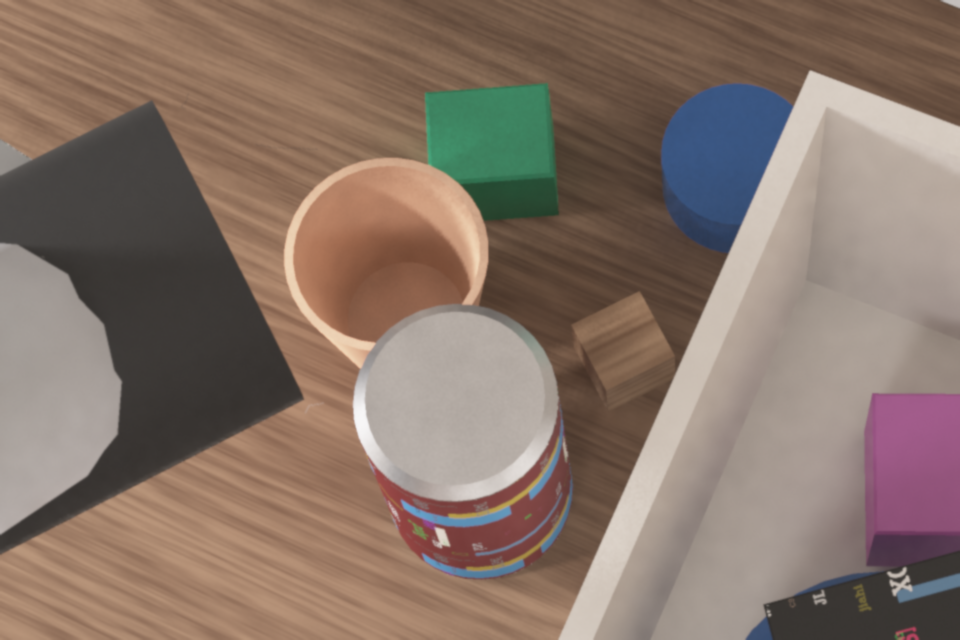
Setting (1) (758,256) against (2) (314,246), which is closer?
(1) (758,256)

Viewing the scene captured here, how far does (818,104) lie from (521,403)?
13.4cm

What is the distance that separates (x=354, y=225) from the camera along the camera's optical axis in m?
1.008

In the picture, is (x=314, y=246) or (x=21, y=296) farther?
(x=314, y=246)

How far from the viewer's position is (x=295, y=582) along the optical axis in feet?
3.324

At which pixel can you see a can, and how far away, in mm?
[466, 439], 898 mm

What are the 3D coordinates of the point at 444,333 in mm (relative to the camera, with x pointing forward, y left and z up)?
(910, 11, -4)

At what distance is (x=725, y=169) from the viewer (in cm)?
101.6

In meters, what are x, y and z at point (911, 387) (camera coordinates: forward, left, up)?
(1.016, -0.155, -0.024)

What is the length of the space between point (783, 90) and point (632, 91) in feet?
0.186

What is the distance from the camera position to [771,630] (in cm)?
89.5

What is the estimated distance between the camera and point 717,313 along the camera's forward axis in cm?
85.5

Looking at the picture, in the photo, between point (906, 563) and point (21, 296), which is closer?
point (21, 296)

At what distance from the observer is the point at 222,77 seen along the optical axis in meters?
1.076

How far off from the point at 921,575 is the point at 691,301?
182 millimetres

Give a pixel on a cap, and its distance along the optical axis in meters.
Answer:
[719, 159], 1.018 meters

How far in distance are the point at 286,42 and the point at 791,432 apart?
0.806 ft

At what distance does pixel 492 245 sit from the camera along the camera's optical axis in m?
1.047

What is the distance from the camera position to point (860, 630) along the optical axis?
2.913ft
